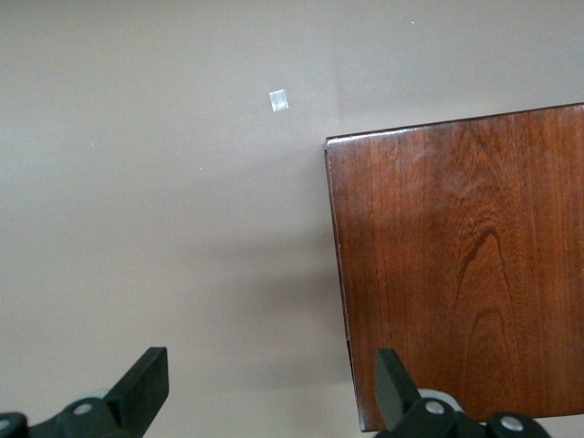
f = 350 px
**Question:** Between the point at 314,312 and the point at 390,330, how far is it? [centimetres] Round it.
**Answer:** 23

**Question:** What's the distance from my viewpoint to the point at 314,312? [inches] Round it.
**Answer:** 24

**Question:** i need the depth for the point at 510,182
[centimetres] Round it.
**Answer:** 35

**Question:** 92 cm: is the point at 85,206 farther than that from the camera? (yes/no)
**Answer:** No

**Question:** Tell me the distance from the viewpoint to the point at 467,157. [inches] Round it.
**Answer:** 14

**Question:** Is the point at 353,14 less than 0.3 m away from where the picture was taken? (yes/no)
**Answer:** No

